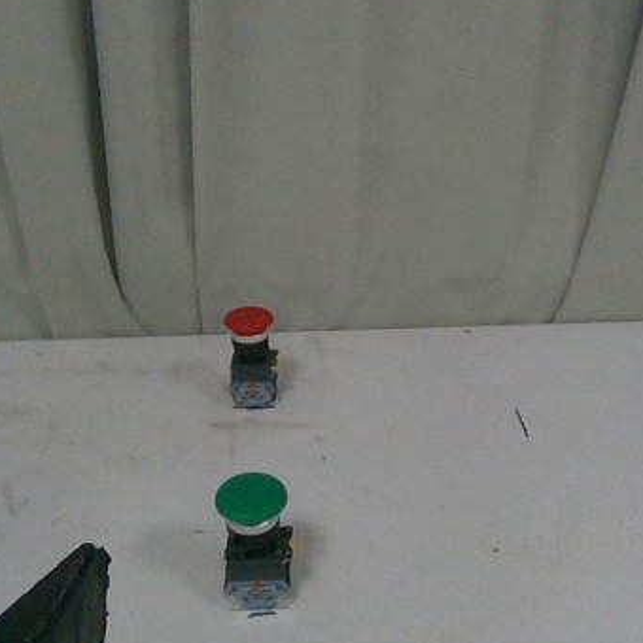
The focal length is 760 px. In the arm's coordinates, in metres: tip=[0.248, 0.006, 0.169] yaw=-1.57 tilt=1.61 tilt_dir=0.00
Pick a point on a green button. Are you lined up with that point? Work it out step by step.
Green button: pixel (250, 500)
Spot straight below the gripper: below the image
Offset right in the image ≈ -0.051 m
Offset up in the image ≈ 0.245 m
Image right, in the arm's axes = (cos(yaw), sin(yaw)) = (cos(-1.57), sin(-1.57)) = (0.001, -1.000)
Image up, in the arm's axes = (-sin(yaw), cos(yaw)) = (1.000, 0.001)
Move = offset right · image right + offset up · image up = -0.051 · (0.001, -1.000) + 0.245 · (1.000, 0.001) = (0.245, 0.051) m
Goal = tip + move = (0.248, 0.006) + (0.245, 0.051) = (0.493, 0.057) m
Distance to move = √(0.245² + 0.051²) = 0.250 m
Lined up (within 0.02 m)? 0.250 ≥ 0.02, so no
